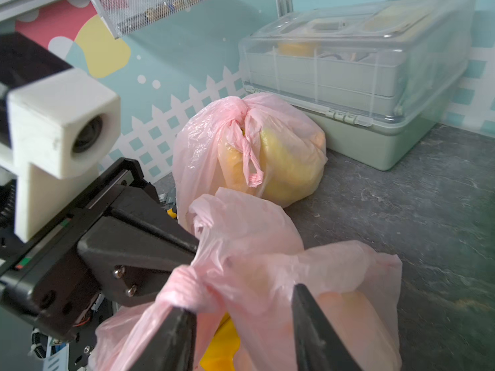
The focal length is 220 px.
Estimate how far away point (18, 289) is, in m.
0.102
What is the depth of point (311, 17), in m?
0.507
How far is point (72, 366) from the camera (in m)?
0.339
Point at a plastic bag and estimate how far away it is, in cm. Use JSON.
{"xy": [251, 147], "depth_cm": 31.5}
